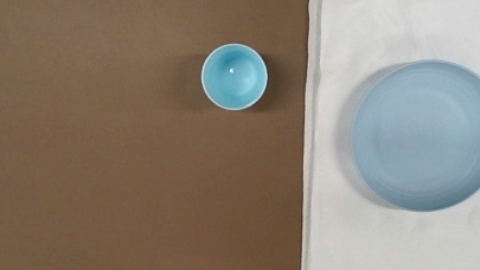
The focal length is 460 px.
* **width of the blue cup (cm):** 8.1
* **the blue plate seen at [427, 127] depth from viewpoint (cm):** 60.7
